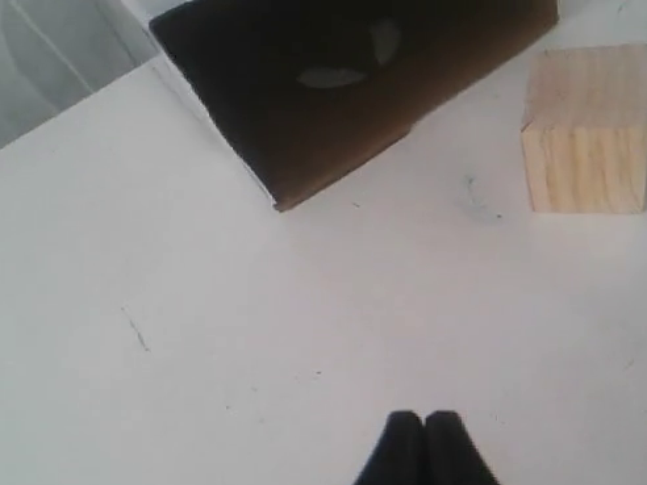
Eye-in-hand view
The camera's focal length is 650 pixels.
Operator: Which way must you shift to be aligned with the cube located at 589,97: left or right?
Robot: right
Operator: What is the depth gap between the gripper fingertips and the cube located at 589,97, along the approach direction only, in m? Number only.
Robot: 0.235
